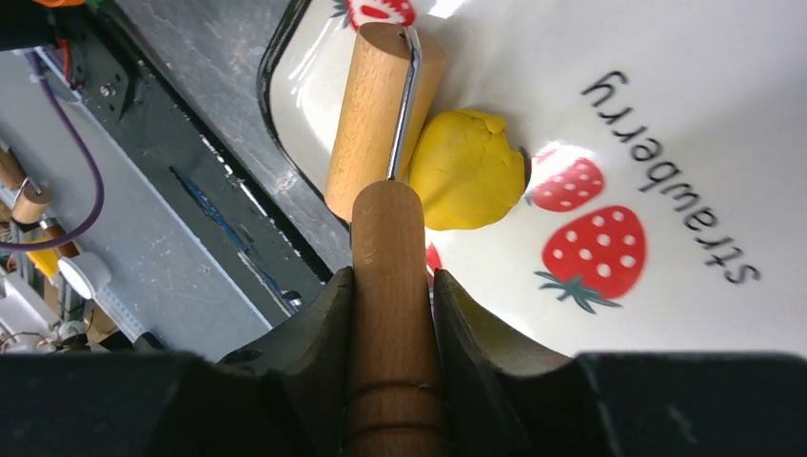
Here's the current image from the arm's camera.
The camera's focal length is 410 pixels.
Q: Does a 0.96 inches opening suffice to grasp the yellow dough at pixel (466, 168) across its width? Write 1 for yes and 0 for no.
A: 0
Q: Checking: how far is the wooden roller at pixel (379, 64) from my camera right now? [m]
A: Around 0.166 metres.
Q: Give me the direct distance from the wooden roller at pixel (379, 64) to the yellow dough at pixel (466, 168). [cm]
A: Around 6.0 centimetres.
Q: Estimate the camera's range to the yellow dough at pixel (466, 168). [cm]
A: Around 19.0 centimetres.
